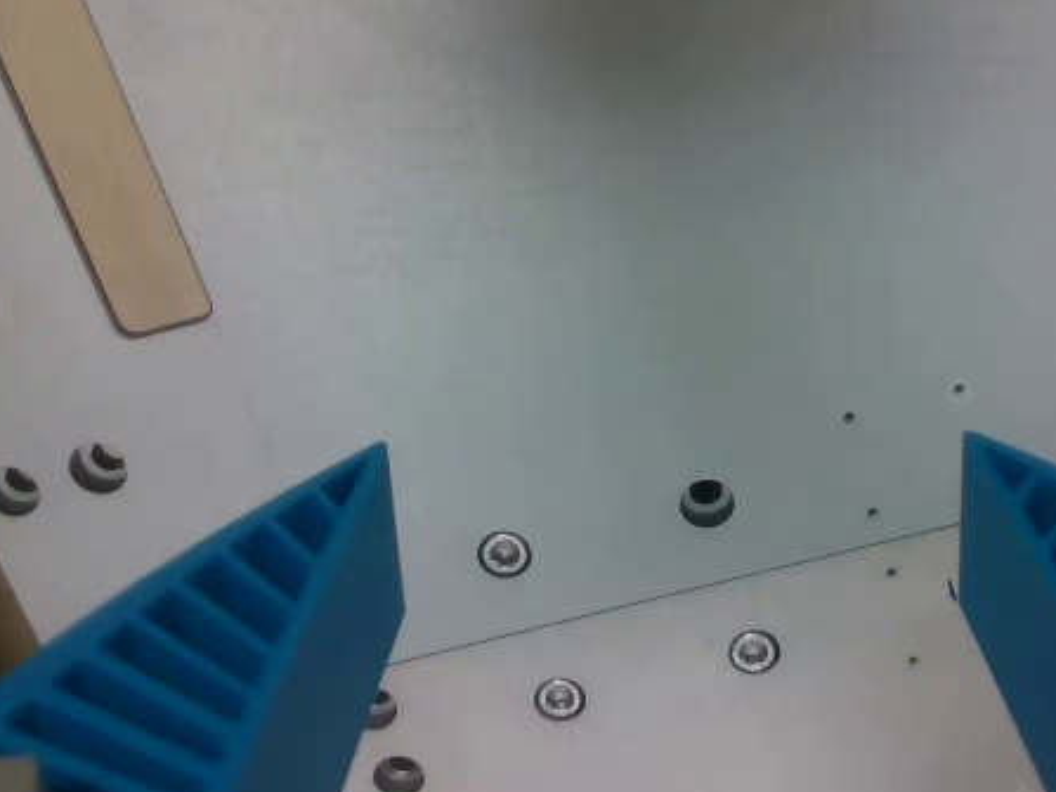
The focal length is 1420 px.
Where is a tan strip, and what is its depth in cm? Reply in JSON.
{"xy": [67, 72], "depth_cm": 31.7}
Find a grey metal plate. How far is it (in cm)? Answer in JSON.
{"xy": [681, 190], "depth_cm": 33.2}
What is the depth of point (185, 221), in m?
0.33
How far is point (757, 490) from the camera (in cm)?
36.6
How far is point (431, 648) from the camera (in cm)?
38.2
